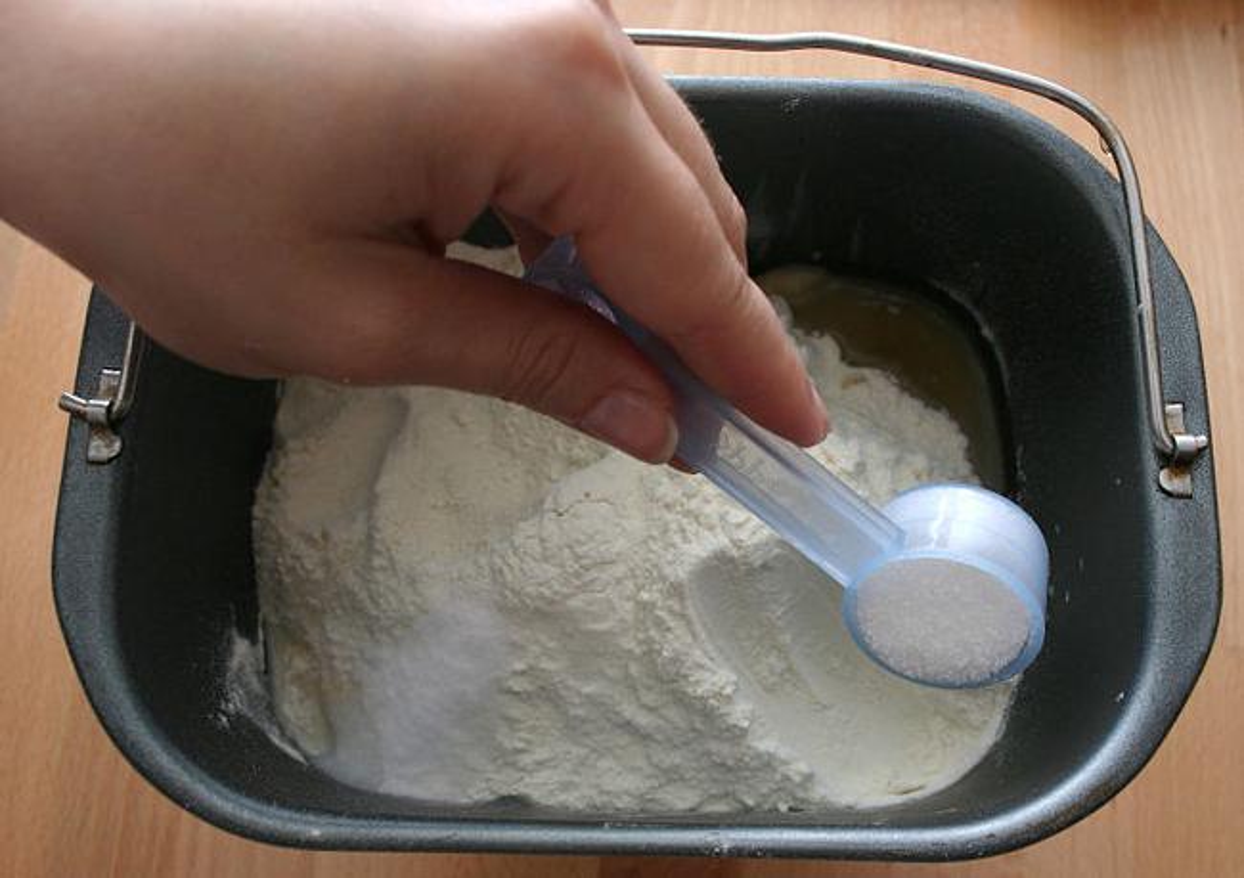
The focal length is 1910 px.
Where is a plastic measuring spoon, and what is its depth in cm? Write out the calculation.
Pixel: (883, 561)
Opposite edges: (527, 278), (1032, 657)
Span in the image = √((1032 - 527)² + (657 - 278)²) = 631 px
Actual span ≈ 10.1 cm
Distance from the camera = focal length · actual span / span in the image = 1910 · 10.1 / 631 = 30.6 cm
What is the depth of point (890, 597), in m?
0.305
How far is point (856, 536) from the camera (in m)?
0.308
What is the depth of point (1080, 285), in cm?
34.4
